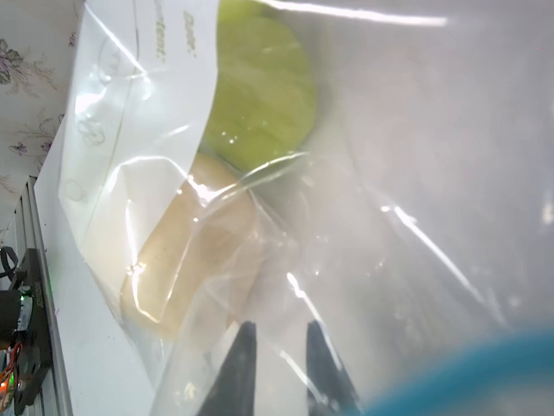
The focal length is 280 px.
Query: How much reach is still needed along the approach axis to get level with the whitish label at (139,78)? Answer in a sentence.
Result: The whitish label at (139,78) is 2.5in ahead.
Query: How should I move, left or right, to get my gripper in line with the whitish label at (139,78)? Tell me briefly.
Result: Left for the whitish label at (139,78).
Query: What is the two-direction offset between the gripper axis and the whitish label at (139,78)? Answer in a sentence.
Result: The gripper should go 2.3in left and 2.7in up.
